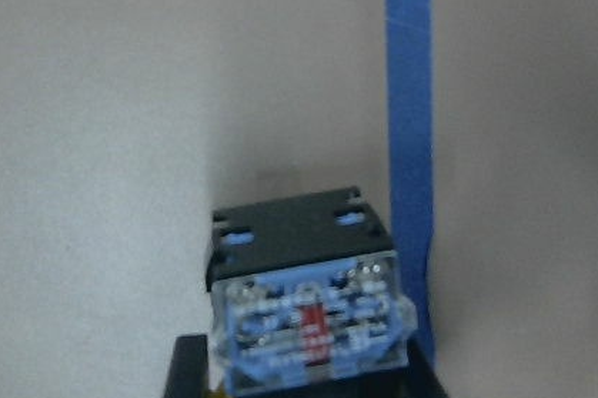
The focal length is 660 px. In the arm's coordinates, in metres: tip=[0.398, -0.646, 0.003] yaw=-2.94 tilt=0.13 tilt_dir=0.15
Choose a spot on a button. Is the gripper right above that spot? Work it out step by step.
Button: at (311, 327)
Going straight down, the gripper lands at: (294, 374)
Error right in the image ≈ 0.005 m
Error up in the image ≈ 0.026 m
Image right, in the arm's axes = (cos(yaw), sin(yaw)) = (cos(-2.94), sin(-2.94)) = (-0.980, -0.200)
Image up, in the arm's axes = (-sin(yaw), cos(yaw)) = (0.200, -0.980)
Move = error right × image right + error up × image up = 0.005 × (-0.980, -0.200) + 0.026 × (0.200, -0.980) = (0.000, -0.026) m
Target = tip + move = (0.398, -0.646) + (0.000, -0.026) = (0.398, -0.672) m
Length of the move = √(0.000² + (-0.026)²) = 0.026 m
Lined up (within 0.02 m)? 0.026 ≥ 0.02, so no
